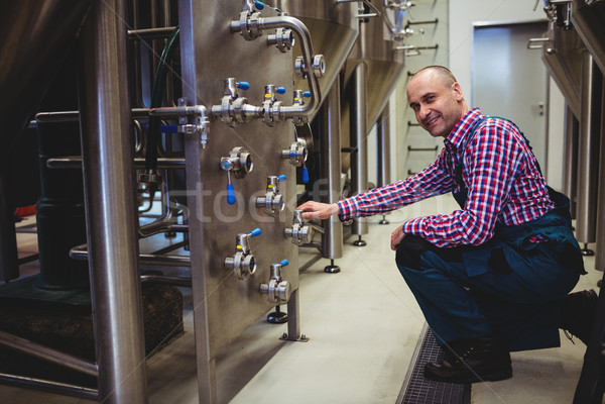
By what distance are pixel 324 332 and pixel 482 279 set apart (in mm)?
677

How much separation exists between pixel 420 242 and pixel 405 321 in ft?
1.91

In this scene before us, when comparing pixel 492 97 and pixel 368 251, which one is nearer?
pixel 368 251

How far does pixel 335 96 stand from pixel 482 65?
397cm

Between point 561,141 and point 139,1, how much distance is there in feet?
16.6

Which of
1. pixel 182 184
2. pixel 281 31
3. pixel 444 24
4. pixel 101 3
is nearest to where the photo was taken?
pixel 101 3

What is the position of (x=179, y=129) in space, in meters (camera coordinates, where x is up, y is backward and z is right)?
(0.16, -1.18, -0.28)

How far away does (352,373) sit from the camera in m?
1.59

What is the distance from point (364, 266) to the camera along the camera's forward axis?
286cm

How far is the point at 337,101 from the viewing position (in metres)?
2.86

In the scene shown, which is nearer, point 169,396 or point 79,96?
point 79,96

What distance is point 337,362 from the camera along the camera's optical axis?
167cm

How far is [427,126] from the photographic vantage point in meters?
1.63

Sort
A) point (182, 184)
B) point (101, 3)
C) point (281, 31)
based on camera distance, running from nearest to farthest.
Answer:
point (101, 3)
point (281, 31)
point (182, 184)

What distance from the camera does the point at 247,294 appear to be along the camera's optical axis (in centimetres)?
147

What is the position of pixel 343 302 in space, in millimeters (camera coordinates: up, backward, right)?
(-440, -2270, 179)

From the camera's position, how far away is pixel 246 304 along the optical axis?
4.80 feet

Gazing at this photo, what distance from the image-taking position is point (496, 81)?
241 inches

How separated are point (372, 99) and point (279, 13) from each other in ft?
6.72

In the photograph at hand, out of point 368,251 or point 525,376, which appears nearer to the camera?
point 525,376

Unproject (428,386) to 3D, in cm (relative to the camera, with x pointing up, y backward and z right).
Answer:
(-53, -149, 36)

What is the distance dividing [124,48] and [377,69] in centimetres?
247

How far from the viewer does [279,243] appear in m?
1.66
